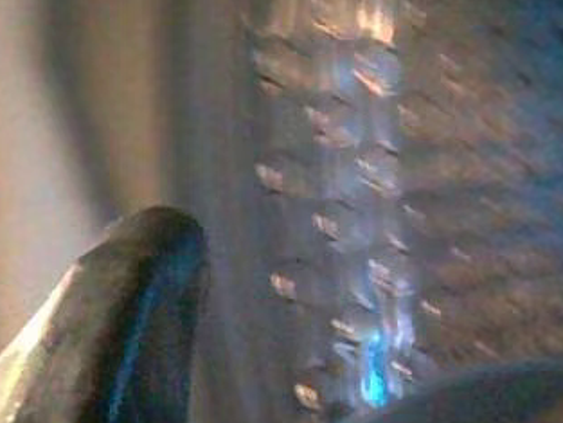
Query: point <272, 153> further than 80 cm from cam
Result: No.
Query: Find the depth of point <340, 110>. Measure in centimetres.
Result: 39.3 cm.
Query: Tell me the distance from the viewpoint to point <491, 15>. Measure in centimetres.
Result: 46.4 cm.
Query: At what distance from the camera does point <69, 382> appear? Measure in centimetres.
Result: 6.4 cm.
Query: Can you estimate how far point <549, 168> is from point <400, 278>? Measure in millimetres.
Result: 167 mm.
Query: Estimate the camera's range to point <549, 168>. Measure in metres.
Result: 0.509 m.
